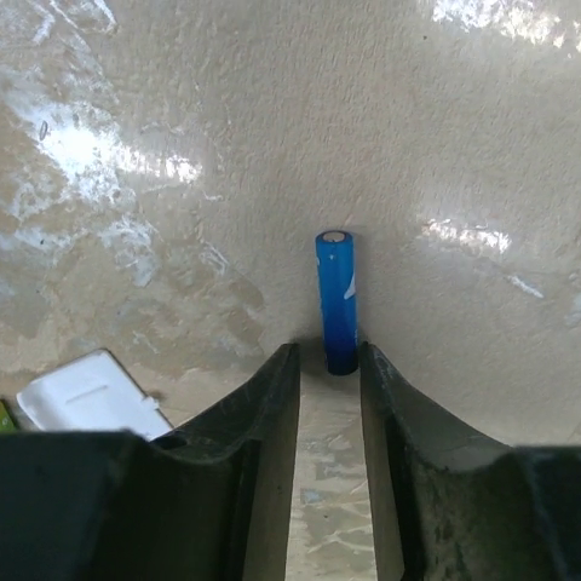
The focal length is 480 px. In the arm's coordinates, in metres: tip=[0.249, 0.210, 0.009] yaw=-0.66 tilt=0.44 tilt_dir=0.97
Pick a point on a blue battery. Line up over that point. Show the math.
Blue battery: pixel (337, 304)
Where the gripper would land: (329, 355)
Offset right in the picture ≈ 0.003 m
Offset up in the picture ≈ 0.021 m
Picture right, in the arm's axes = (cos(yaw), sin(yaw)) = (cos(-0.66), sin(-0.66)) = (0.790, -0.613)
Picture up, in the arm's axes = (-sin(yaw), cos(yaw)) = (0.613, 0.790)
Move = offset right × picture right + offset up × picture up = 0.003 × (0.790, -0.613) + 0.021 × (0.613, 0.790) = (0.015, 0.015) m
Goal = tip + move = (0.249, 0.210) + (0.015, 0.015) = (0.264, 0.225) m
Distance to move = √(0.015² + 0.015²) = 0.021 m
Already lined up (within 0.02 m)? 0.021 ≥ 0.02, so no
